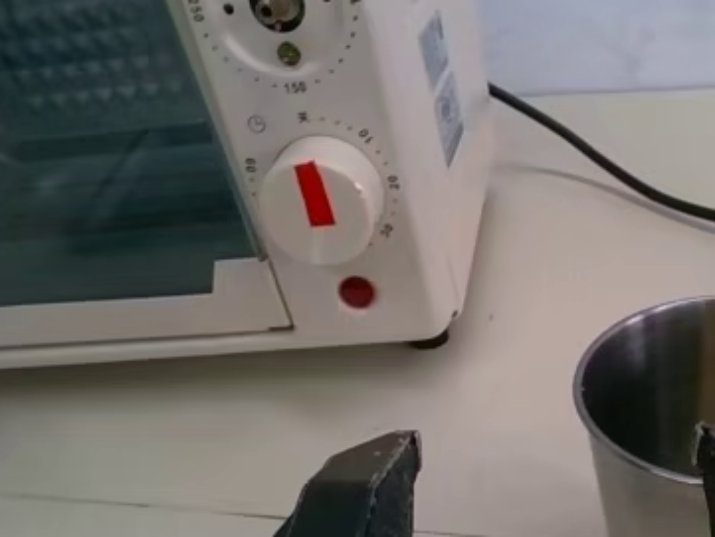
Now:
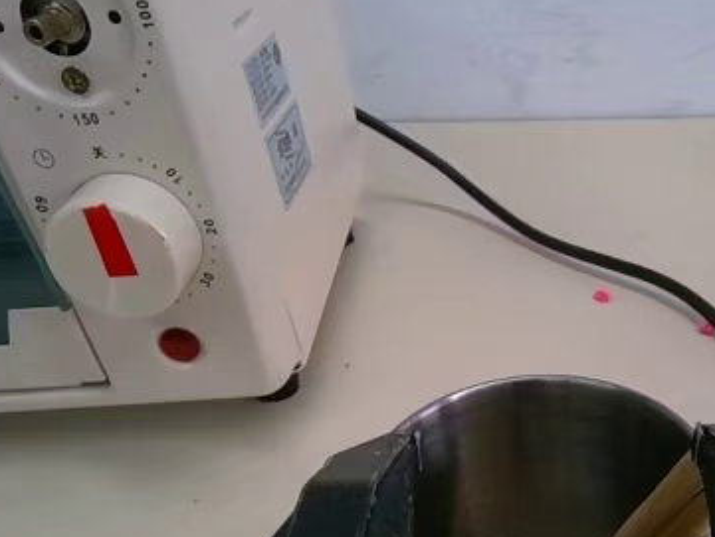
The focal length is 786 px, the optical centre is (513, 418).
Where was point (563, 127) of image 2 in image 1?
[678, 97]
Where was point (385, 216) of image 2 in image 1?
[514, 184]
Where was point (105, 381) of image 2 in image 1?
[290, 326]
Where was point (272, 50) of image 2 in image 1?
[437, 25]
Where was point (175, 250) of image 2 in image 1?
[368, 202]
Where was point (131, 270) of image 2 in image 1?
[330, 220]
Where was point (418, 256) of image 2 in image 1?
[549, 219]
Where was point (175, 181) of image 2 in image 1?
[366, 141]
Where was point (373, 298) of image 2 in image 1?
[510, 257]
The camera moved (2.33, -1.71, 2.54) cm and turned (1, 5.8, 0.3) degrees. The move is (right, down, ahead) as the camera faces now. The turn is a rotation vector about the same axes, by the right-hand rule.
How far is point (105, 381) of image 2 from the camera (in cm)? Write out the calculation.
In image 1: (290, 326)
Lens distortion: small
With the camera's turn undone = (290, 326) rotated by (-1, -5.8, -0.3) degrees = (201, 338)
Parallax in x = 201 - 105 = 96 px
Pixels from centre = 201 - 513 = -312 px
Depth = (focal length * move right - pixels from centre * move ahead) / parallax = (786 * 2.33 - (-312) * 2.54) / 96 = (1831.38 - (-792.48)) / 96 = 2623.86 / 96 = 27.3 cm
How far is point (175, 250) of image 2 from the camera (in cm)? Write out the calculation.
In image 1: (368, 202)
Lens distortion: small
With the camera's turn undone = (368, 202) rotated by (-1, -5.8, -0.3) degrees = (284, 213)
Parallax in x = 284 - 175 = 109 px
Pixels from centre = 284 - 513 = -229 px
Depth = (focal length * move right - pixels from centre * move ahead) / parallax = (786 * 2.33 - (-229) * 2.54) / 109 = (1831.38 - (-581.66)) / 109 = 2413.04 / 109 = 22.1 cm
